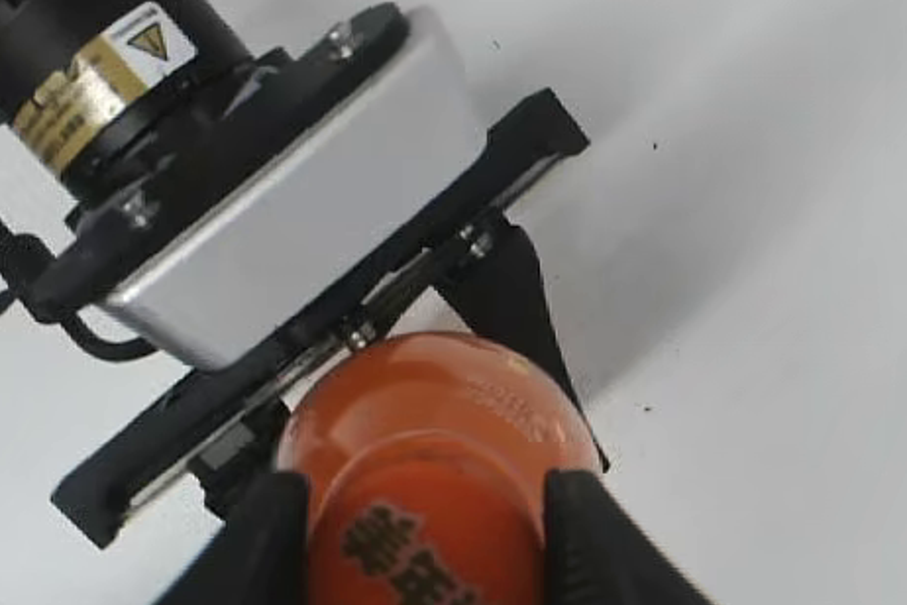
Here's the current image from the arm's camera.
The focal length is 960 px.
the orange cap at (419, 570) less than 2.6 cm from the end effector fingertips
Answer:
Yep
